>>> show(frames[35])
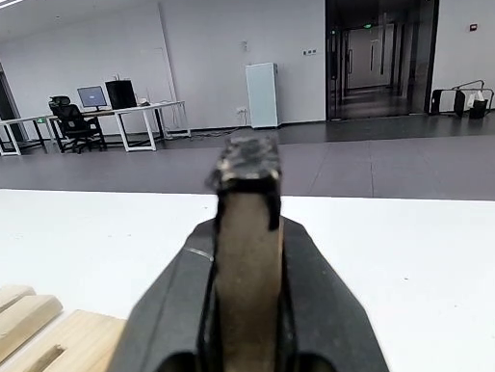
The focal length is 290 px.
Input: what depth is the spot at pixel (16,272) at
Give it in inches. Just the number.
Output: 13
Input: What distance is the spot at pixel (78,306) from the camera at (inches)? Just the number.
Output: 11
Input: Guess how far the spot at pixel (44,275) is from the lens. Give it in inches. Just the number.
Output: 13
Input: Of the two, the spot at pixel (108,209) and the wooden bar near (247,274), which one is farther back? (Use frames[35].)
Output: spot at pixel (108,209)
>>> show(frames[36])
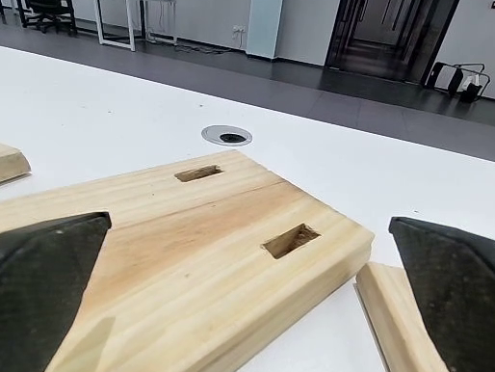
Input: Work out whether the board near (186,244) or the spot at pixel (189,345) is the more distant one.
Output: board near (186,244)
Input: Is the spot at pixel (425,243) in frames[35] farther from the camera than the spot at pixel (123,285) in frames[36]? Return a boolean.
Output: True
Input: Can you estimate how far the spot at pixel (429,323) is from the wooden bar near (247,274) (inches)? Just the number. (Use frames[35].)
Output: 8
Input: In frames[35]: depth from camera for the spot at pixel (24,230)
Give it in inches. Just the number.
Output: 18
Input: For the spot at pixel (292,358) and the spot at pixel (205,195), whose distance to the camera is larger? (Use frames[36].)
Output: spot at pixel (205,195)
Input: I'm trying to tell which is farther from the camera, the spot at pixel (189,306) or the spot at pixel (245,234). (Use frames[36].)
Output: spot at pixel (245,234)
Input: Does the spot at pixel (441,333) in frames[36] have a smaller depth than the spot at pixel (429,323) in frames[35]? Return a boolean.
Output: True
